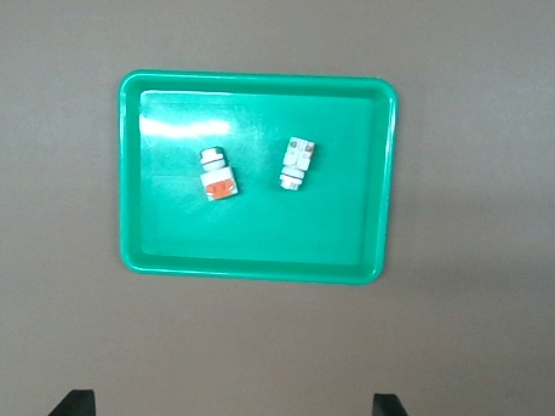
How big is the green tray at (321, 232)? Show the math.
True size ≈ 33.6 cm
Edges: (118, 172), (389, 181)
Size in pixels = sqrt((389 - 118)^2 + (181 - 172)^2) = 271 px
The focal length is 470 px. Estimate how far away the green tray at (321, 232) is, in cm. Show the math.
Depth = focal length * true size / size in pixels = 470 * 33.6 / 271 = 58.3 cm
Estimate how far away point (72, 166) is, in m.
0.61
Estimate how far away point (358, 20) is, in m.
0.56
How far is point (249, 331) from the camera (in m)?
0.64
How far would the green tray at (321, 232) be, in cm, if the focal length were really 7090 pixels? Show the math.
Depth = focal length * true size / size in pixels = 7090 * 33.6 / 271 = 879.1 cm
